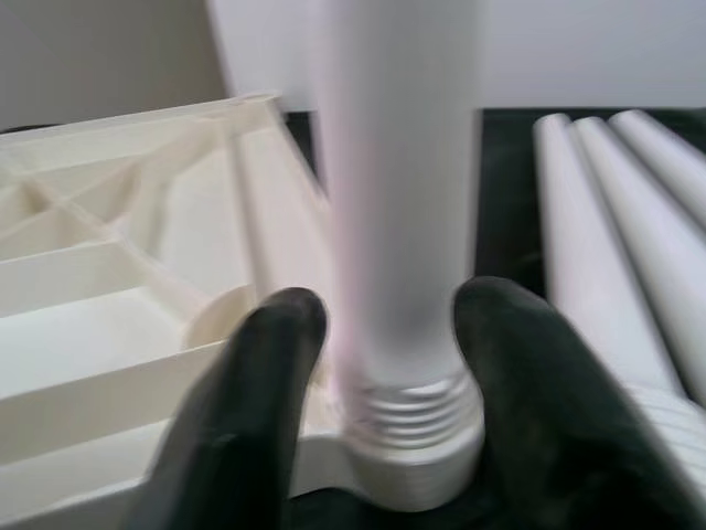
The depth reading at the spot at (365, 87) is 82 millimeters.
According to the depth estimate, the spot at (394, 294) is 104 millimeters from the camera.
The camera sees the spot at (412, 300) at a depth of 103 millimeters.
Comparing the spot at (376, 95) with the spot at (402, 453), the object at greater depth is the spot at (402, 453).
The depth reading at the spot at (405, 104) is 83 millimeters.
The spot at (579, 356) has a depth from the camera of 66 millimeters.
